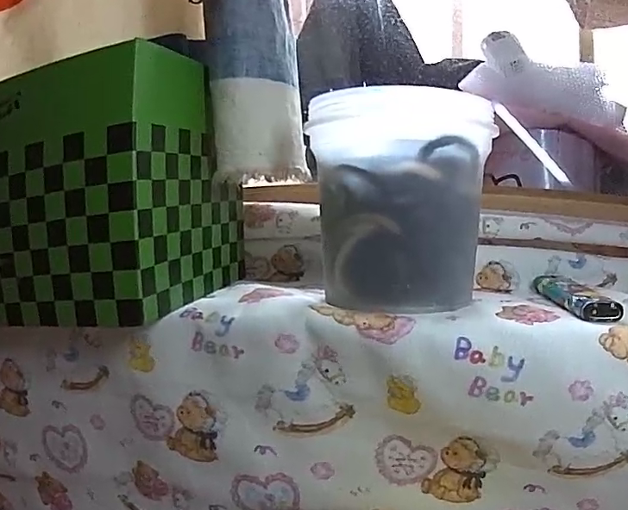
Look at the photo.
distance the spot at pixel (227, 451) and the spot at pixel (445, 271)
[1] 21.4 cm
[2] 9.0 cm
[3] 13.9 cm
3

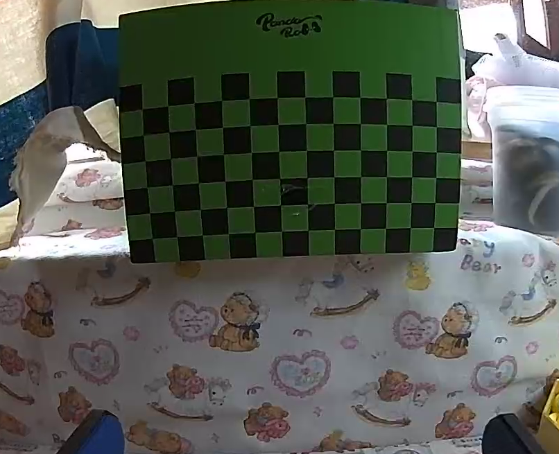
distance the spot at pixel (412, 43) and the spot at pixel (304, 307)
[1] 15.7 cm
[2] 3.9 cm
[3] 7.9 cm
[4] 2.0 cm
1

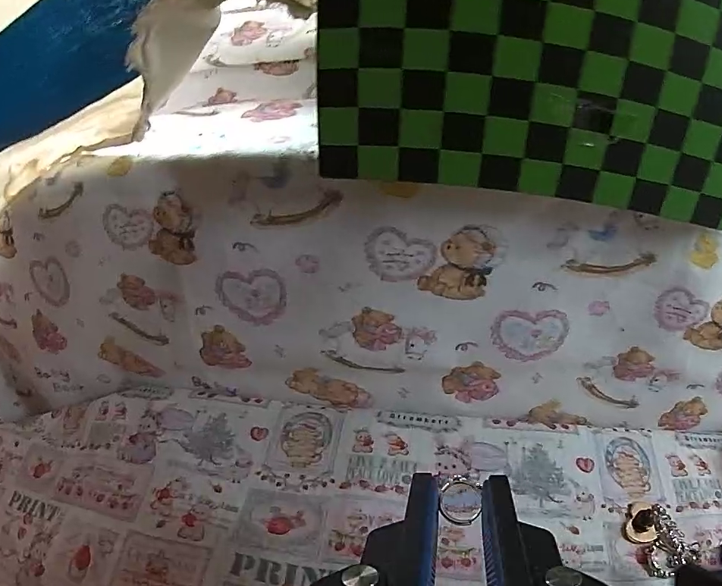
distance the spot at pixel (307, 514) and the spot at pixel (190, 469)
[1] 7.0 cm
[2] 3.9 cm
1

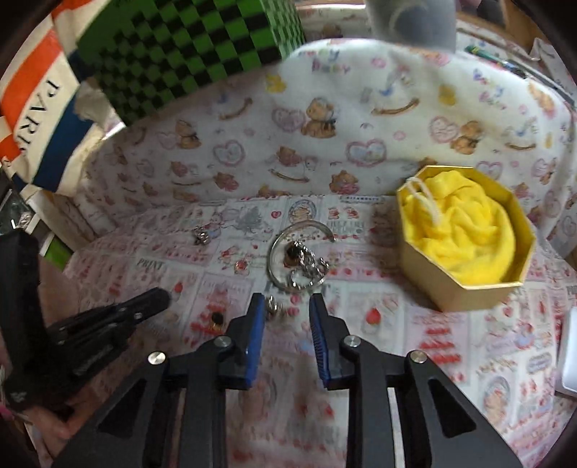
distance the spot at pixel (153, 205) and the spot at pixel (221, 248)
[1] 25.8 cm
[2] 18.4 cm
2

